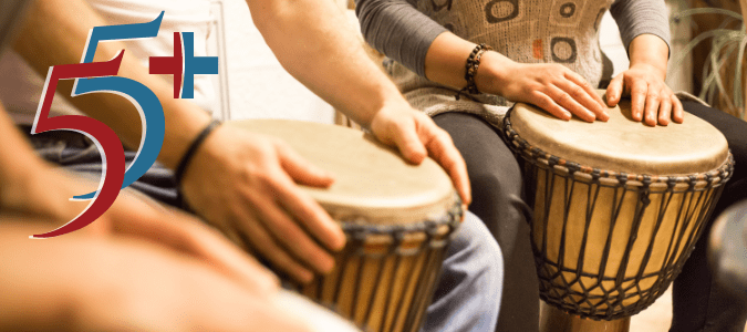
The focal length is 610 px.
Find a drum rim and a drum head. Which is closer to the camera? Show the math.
Drum rim: pixel (610, 174), depth ≈ 87.6 cm
Drum head: pixel (363, 173), depth ≈ 63.7 cm
Depths: 63.7 < 87.6
Closer to the camera: drum head
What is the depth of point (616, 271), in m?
1.001
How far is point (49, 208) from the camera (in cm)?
40.6
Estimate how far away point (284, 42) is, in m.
0.886
